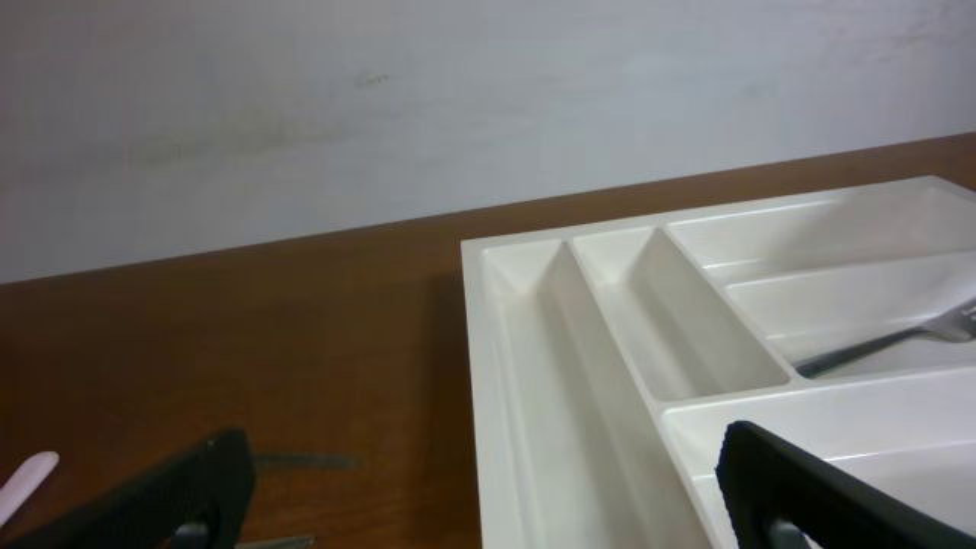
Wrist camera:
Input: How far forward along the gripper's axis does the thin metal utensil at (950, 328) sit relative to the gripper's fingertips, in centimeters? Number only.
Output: 22.0
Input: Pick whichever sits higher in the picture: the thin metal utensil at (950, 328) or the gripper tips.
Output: the thin metal utensil at (950, 328)
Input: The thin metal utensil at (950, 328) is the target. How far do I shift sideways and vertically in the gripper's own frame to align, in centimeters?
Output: 32.1 to the right; 11.1 down
